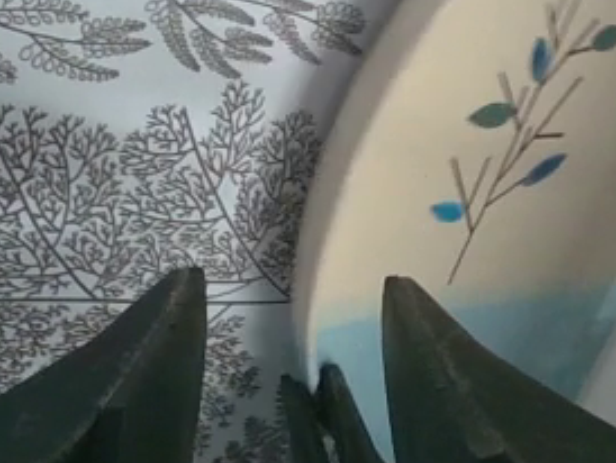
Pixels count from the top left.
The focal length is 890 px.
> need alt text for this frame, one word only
Plate
> Tell me whether the spot at pixel column 70, row 149 is closer to the camera than the spot at pixel column 216, row 264.
Yes
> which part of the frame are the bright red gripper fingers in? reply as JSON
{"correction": "the gripper fingers are black, not bright red", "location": "bottom of the frame"}
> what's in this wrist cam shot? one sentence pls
A cream and light blue plate with a leafy branch design sits on a surface covered in dark botanical line patterns, with black gripper fingers in the foreground.
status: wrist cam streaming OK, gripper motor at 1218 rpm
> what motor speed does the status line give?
The gripper motor is at 1218 rpm.
> In this picture, how far from the camera is the plate at column 587, row 68? Give it in inches.
8.6 inches
